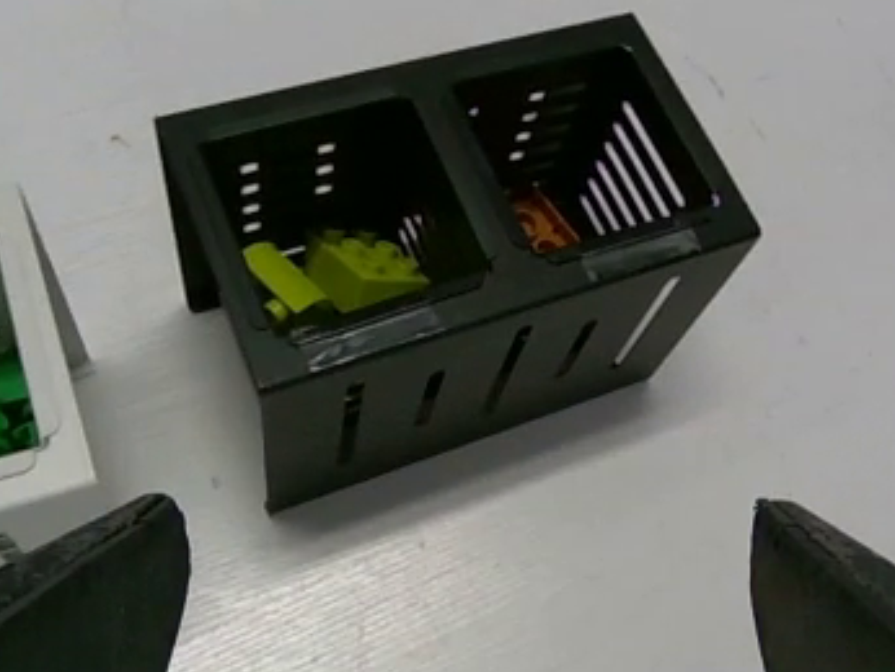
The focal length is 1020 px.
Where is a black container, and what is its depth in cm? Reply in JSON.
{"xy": [567, 125], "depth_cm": 42.4}
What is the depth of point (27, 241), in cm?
31.2
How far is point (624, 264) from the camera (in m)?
0.351
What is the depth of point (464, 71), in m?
0.369
